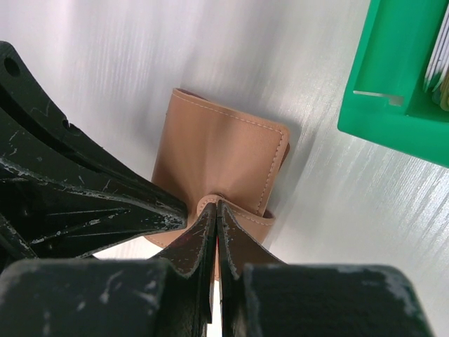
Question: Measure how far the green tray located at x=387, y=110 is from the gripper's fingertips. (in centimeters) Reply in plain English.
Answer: Roughly 9.2 centimeters.

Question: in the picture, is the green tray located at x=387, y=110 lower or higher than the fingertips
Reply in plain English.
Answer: In the picture, the green tray located at x=387, y=110 appears higher than the fingertips.

